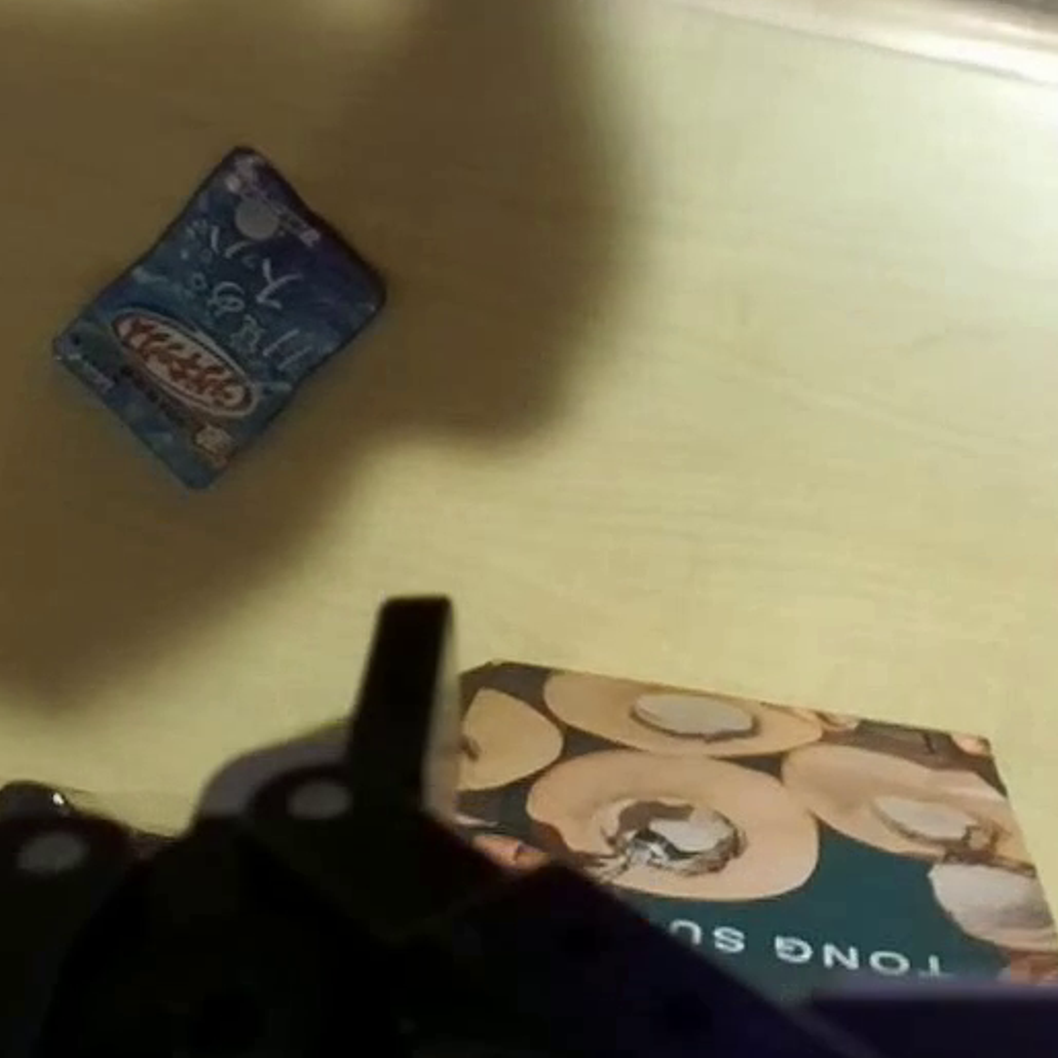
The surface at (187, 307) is two centimetres above the table.
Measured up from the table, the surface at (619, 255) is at zero centimetres.
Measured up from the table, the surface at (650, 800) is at eleven centimetres.
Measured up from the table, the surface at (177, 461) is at two centimetres.
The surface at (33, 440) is zero centimetres above the table.
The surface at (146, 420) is two centimetres above the table.
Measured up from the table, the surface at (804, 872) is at fourteen centimetres.
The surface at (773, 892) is sixteen centimetres above the table.
